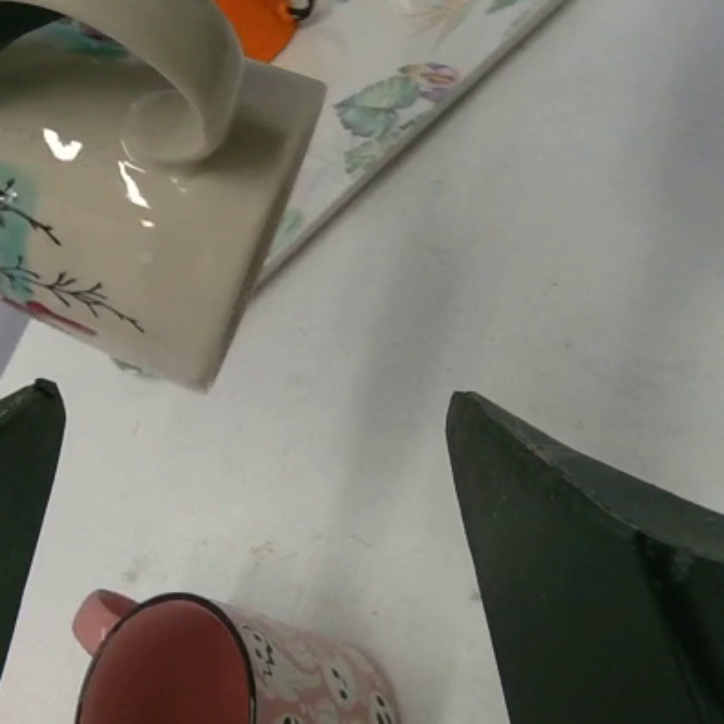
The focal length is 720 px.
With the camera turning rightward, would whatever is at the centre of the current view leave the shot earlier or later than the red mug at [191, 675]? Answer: later
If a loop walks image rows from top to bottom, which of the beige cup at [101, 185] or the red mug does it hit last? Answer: the red mug
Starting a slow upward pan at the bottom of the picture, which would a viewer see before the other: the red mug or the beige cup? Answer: the red mug
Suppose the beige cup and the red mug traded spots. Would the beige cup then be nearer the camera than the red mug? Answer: no
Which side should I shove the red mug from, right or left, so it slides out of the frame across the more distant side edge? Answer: left
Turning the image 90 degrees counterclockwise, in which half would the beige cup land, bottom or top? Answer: bottom
